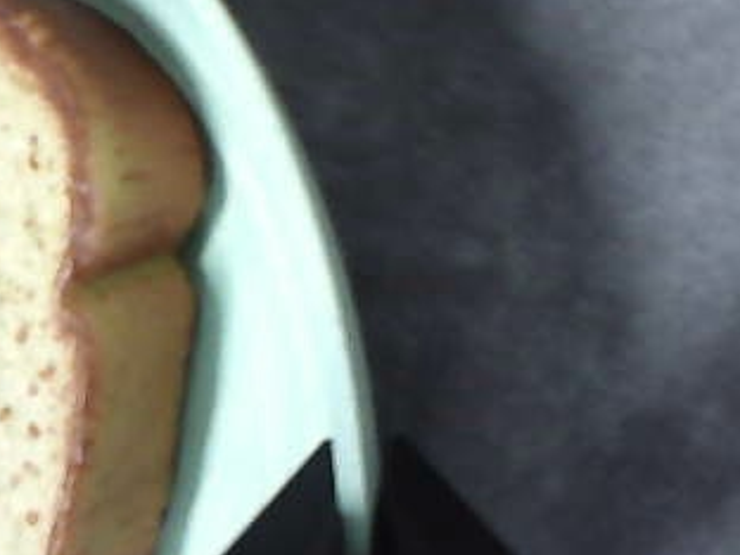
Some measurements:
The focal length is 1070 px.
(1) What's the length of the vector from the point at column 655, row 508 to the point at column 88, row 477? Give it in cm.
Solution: 7.2
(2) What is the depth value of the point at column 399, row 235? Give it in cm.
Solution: 14.8
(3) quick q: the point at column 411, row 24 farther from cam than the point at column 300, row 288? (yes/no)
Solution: yes
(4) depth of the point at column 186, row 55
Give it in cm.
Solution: 13.8
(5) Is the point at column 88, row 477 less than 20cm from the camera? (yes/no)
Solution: yes
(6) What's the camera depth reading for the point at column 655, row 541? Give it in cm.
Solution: 13.3
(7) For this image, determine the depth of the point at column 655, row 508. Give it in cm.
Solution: 13.3
